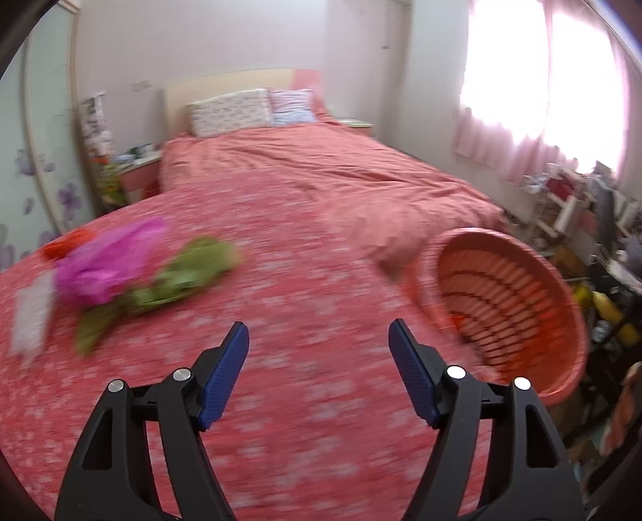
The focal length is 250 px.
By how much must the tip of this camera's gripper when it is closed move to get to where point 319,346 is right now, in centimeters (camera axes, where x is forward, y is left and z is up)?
(4.8, 0.0, -2.9)

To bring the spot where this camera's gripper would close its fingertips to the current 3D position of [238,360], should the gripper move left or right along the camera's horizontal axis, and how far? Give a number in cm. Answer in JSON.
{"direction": "left", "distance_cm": 3.5}

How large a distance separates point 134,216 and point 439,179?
1.28 meters

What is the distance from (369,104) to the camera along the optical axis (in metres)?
2.52

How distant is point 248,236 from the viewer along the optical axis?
0.28 m

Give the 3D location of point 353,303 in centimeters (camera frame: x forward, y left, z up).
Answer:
(21.1, -2.9, -3.6)

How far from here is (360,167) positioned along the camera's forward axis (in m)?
1.18

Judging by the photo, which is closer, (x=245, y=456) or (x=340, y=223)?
(x=245, y=456)

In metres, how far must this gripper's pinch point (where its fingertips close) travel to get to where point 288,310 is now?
0.08

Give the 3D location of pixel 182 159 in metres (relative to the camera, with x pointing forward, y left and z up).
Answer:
(1.293, 0.864, 0.646)

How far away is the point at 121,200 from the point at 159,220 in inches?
85.26

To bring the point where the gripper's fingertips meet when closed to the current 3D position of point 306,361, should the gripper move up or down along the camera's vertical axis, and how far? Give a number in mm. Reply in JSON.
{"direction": "down", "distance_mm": 37}

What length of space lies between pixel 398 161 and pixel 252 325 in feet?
4.54

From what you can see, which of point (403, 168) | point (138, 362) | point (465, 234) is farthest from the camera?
point (403, 168)

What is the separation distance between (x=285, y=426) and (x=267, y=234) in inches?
8.10

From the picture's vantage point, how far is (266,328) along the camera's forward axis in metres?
0.19

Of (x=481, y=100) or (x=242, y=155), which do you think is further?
(x=481, y=100)

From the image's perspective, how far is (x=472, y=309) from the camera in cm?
40.1

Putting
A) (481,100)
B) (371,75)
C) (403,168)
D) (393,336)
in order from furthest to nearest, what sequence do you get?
1. (371,75)
2. (481,100)
3. (403,168)
4. (393,336)

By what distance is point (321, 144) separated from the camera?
1.48 m

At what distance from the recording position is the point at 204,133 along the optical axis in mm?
1614

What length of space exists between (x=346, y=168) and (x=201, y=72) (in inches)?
67.11

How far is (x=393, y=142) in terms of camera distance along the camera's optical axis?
288.0 cm

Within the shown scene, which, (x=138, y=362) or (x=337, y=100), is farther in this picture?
(x=337, y=100)

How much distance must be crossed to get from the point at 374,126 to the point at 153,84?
2563mm

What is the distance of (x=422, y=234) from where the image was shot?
741mm

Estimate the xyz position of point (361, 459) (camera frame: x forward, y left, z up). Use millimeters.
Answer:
(115, -26, -122)
